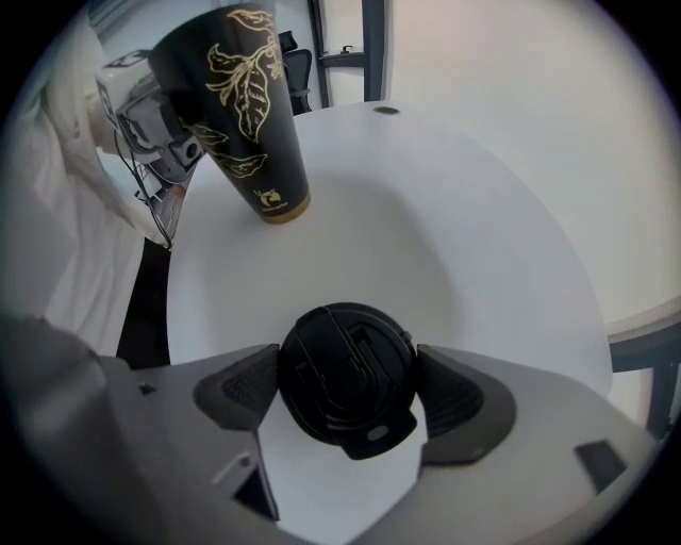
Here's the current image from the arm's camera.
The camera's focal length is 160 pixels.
Q: Tell me how much more distant the point at <477, 164> is than the point at <343, 413>. In mm, please.
A: 126
Q: Where in the image do you see the black lid, and how far from the camera (in mm)?
A: <346, 373>, 84 mm
